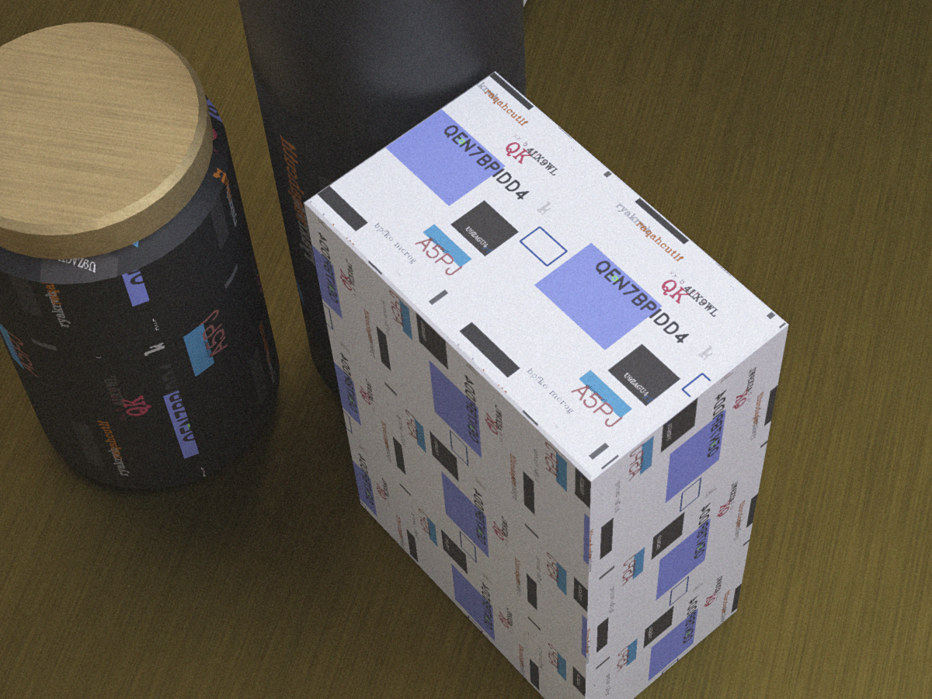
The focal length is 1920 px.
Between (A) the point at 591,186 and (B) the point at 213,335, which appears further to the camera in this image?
(B) the point at 213,335

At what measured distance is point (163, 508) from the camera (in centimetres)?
62.1

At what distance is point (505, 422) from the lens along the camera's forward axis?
0.459 meters

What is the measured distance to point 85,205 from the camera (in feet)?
1.669

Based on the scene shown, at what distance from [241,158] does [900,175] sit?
0.773ft

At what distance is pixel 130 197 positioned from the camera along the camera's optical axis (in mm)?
509

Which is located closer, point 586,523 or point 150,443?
point 586,523

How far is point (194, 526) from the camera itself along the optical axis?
2.025ft

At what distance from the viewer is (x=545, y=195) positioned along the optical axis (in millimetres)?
479

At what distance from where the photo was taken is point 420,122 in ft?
1.653

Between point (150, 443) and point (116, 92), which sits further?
point (150, 443)

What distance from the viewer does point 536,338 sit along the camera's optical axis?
45.6cm

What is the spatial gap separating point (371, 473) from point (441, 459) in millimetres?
71

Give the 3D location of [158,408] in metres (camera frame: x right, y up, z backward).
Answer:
(-0.093, -0.018, -0.578)

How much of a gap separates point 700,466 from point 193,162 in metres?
0.159

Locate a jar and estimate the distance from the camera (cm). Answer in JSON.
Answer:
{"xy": [127, 259], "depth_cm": 52.0}

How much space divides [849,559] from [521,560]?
0.447ft

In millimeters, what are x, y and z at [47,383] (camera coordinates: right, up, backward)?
(-125, -10, -573)
